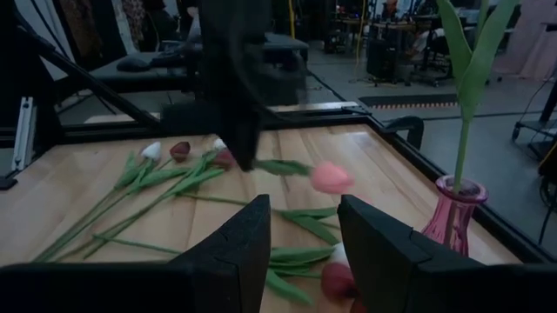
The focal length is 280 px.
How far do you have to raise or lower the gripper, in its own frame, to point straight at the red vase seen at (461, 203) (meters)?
Move the gripper 0.042 m down.
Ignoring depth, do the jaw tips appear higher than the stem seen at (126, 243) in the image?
Yes.
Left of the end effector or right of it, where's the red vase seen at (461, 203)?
Right, judging by the image.
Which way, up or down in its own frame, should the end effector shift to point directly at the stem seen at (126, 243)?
Shift down.
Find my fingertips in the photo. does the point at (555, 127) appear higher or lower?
The point at (555, 127) is higher in the photo.
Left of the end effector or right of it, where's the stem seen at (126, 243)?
Left, judging by the image.
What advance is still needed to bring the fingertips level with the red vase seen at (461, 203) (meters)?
Approximately 0.075 m.
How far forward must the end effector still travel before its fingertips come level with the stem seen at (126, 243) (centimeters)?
19.2 cm.
